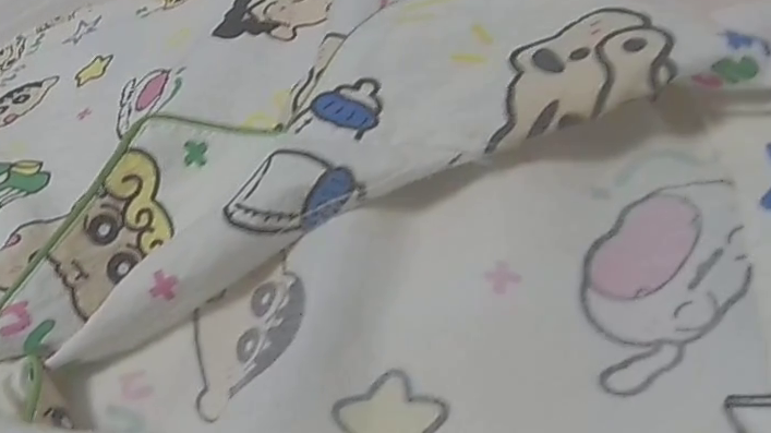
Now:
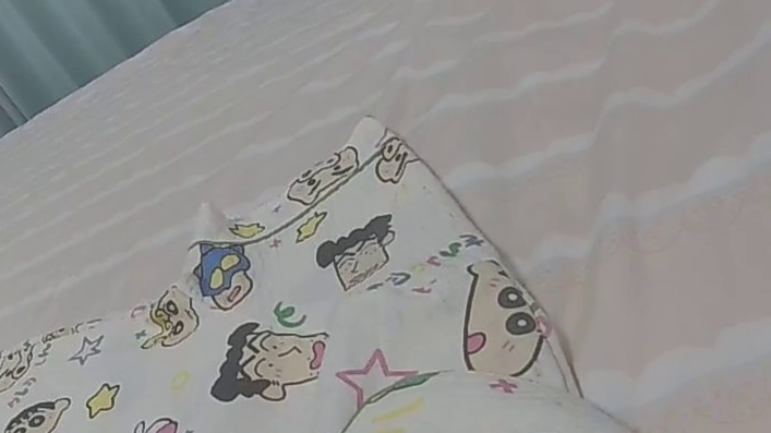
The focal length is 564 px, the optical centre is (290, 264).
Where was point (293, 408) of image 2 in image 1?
[303, 44]
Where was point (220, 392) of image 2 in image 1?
[222, 32]
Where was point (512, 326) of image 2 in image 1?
out of view
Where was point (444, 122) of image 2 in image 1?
out of view
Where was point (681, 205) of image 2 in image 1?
out of view
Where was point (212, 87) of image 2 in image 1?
out of view
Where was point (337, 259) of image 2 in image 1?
out of view
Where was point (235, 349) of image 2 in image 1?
out of view
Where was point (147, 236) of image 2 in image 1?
out of view
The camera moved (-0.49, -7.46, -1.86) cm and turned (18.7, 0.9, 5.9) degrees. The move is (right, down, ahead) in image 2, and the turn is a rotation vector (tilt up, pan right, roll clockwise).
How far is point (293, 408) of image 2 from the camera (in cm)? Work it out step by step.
Same point in image 1: (303, 44)
Lens distortion: too large to triangulate
Depth ≈ 23.8 cm
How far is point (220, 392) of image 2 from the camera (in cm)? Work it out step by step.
Same point in image 1: (222, 32)
Lens distortion: too large to triangulate
Depth ≈ 25.6 cm
